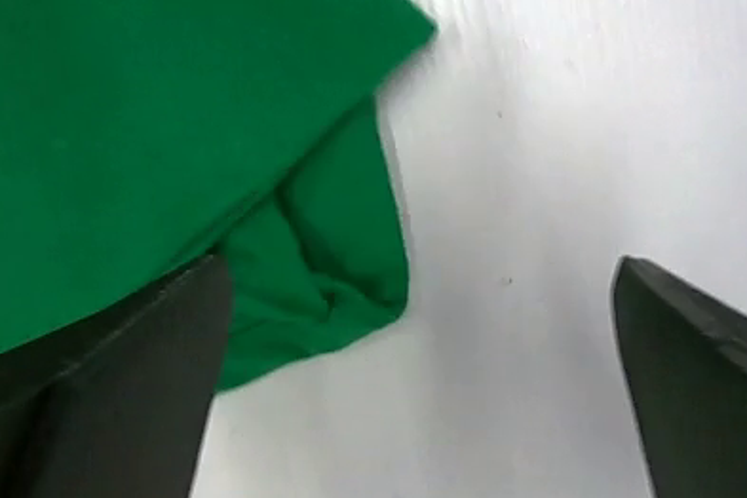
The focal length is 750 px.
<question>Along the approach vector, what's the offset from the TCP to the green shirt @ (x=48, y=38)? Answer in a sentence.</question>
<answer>In the gripper's forward direction, the gap from the tips to the green shirt @ (x=48, y=38) measures 0.089 m.</answer>
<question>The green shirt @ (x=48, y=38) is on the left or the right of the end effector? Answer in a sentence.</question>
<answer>Aligning the TCP with the green shirt @ (x=48, y=38) requires a shift to the left.</answer>
